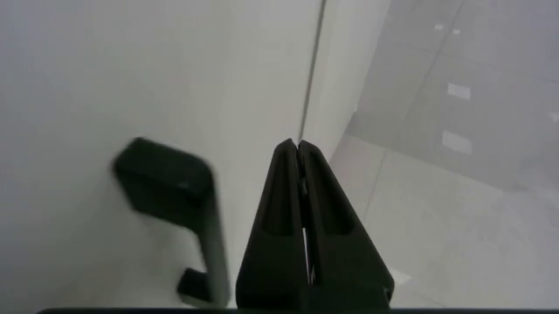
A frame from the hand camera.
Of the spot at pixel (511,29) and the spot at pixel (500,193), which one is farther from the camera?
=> The spot at pixel (500,193) is more distant.
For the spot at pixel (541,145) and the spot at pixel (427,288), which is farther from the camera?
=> I'd go with the spot at pixel (541,145).
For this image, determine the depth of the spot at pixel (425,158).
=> Depth: 39.9 in.
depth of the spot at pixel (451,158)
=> Maybe 38.8 in.
